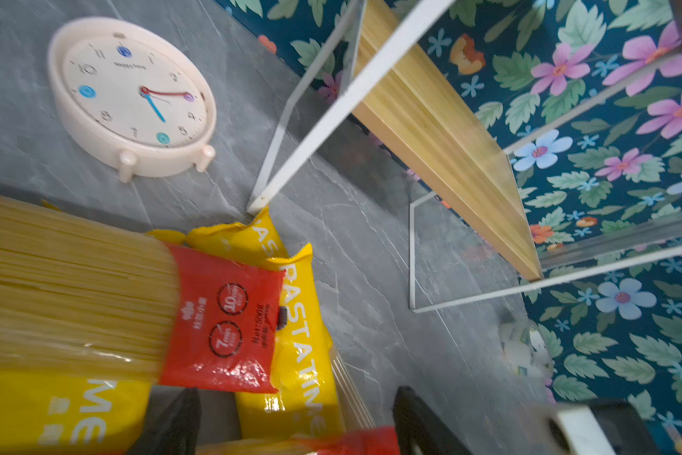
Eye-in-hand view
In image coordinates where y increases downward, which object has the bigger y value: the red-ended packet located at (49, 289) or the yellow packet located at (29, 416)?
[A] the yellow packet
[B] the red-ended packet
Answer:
A
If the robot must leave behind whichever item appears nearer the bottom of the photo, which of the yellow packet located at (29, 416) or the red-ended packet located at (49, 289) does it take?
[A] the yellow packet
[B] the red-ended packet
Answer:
B
